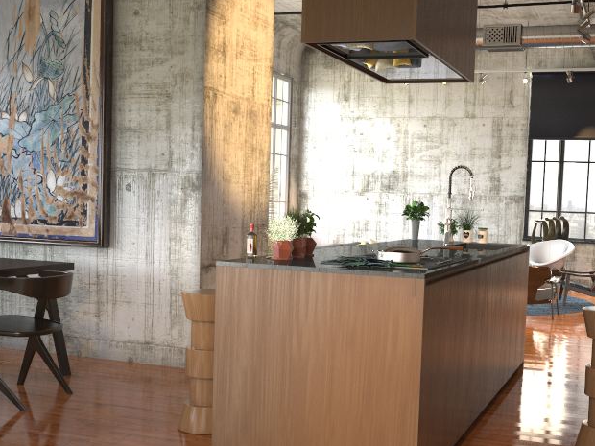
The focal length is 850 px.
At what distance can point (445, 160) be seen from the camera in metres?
18.4

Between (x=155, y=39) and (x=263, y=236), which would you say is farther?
(x=263, y=236)

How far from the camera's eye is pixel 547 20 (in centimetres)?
1648

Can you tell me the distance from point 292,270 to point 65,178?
4383 mm

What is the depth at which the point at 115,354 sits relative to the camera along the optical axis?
8373mm

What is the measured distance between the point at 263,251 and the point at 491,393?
3.37 metres

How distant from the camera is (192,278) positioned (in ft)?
26.4

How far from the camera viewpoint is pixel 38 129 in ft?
28.2

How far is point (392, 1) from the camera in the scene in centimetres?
461

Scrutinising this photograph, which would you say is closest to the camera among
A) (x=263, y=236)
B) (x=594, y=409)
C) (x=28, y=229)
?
(x=594, y=409)

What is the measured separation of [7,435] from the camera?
224 inches

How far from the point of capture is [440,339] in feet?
16.1

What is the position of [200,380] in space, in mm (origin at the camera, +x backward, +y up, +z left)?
(-5882, -1090, 673)

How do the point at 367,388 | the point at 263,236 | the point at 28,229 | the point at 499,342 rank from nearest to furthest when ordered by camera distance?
1. the point at 367,388
2. the point at 499,342
3. the point at 28,229
4. the point at 263,236

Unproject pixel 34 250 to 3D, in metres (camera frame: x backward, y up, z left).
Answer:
(-8.73, -0.29, 2.65)

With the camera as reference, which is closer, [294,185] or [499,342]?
[499,342]

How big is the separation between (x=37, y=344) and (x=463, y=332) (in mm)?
3594

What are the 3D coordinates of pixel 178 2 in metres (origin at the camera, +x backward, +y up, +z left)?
(-8.04, 2.04, 1.09)

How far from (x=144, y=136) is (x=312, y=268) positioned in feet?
12.9

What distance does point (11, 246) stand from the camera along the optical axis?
884cm

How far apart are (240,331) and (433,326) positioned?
111 cm

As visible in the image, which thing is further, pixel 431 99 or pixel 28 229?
pixel 431 99

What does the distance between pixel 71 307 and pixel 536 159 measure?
11.9m
